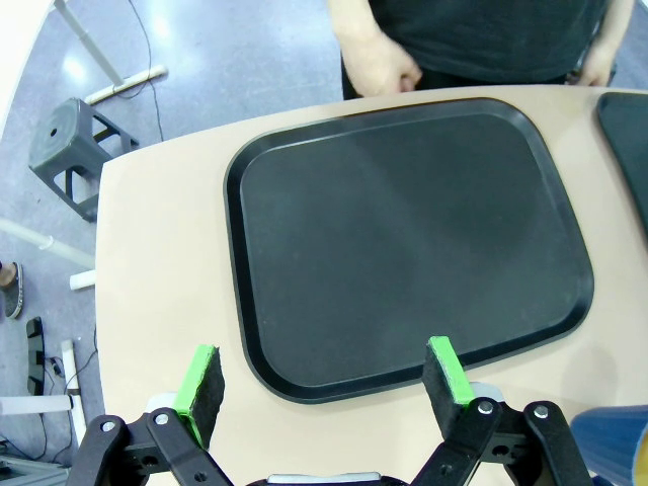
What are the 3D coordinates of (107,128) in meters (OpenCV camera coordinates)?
(-0.928, -0.522, 1.325)

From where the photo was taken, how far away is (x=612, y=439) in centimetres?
19.7

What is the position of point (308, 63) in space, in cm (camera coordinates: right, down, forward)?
(-6.8, -81.5, 146.2)

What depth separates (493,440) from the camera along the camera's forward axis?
8.8cm

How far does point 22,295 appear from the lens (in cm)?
129.3

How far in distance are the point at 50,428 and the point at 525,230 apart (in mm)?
1790

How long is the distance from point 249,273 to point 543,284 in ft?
0.933

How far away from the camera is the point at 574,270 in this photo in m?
0.312

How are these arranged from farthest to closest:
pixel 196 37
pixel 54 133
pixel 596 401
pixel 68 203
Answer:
pixel 196 37 → pixel 68 203 → pixel 54 133 → pixel 596 401

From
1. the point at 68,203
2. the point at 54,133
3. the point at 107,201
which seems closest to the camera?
the point at 107,201

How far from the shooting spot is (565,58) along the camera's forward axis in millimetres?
377

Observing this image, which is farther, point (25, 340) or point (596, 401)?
point (25, 340)

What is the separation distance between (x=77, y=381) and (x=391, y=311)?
1.429 metres

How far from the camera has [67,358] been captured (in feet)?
3.858

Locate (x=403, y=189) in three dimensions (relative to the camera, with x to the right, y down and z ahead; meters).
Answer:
(0.078, -0.058, 0.349)

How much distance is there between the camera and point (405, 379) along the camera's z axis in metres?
0.288

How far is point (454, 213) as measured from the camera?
0.339 metres

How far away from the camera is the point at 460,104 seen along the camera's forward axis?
366 mm

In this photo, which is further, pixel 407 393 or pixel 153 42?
pixel 153 42

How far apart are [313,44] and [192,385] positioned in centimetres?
169.9

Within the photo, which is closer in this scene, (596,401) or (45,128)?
(596,401)

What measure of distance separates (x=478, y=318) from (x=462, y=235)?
0.262ft

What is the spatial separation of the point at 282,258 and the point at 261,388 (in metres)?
0.121
